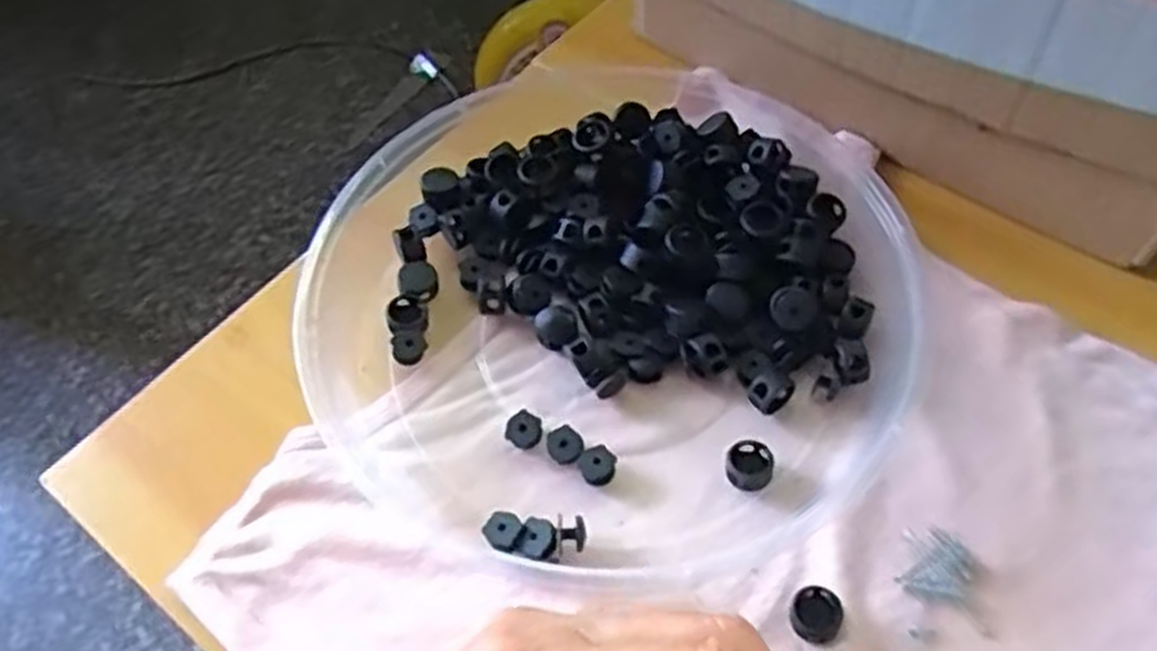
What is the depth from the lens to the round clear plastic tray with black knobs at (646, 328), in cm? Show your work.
Opposite edges: (294, 324), (923, 324)
Physical size across the view ≈ 25.5 cm
Apparent size = 923 - 294 = 629 px
Focal length ≈ 930 px
Depth = focal length · physical size / apparent size = 930 · 25.5 / 629 = 37.7 cm
